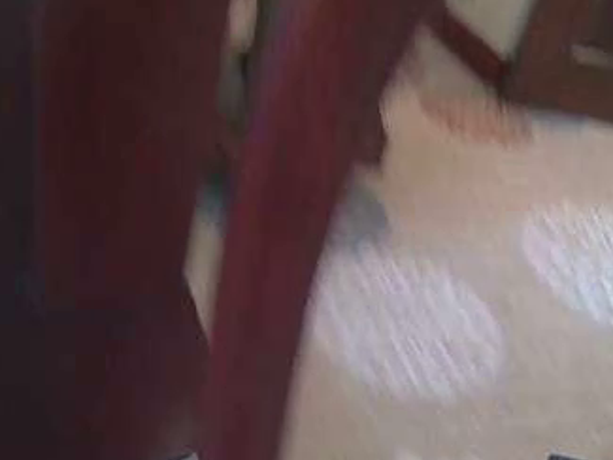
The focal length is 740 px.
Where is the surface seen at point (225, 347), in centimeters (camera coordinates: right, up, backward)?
(-5.7, -8.4, -51.9)

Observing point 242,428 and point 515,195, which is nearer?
point 242,428

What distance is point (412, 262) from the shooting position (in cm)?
126.9

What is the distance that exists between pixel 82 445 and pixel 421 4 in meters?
0.57

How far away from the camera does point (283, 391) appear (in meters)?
0.54

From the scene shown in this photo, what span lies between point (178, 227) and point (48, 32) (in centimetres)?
25.8

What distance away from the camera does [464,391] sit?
1.03 m

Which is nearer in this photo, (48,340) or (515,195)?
(48,340)

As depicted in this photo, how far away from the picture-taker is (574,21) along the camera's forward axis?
1.85m

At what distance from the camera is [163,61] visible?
0.75m

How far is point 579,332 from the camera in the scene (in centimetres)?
121.2

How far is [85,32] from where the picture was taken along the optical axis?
0.72 meters

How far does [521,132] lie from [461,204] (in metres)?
0.48

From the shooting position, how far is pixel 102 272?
0.88 metres

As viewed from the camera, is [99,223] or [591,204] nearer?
[99,223]

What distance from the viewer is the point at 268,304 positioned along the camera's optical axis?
50.3 centimetres

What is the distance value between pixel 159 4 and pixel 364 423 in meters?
0.56

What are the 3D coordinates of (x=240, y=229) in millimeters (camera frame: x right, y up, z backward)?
(-41, 0, -468)

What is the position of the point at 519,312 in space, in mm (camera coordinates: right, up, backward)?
(360, -139, -1223)

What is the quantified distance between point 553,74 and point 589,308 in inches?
33.85

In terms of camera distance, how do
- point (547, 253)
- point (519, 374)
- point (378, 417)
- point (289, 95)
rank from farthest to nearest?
1. point (547, 253)
2. point (519, 374)
3. point (378, 417)
4. point (289, 95)

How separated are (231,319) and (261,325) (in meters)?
0.02

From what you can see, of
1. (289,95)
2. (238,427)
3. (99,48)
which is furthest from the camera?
(99,48)
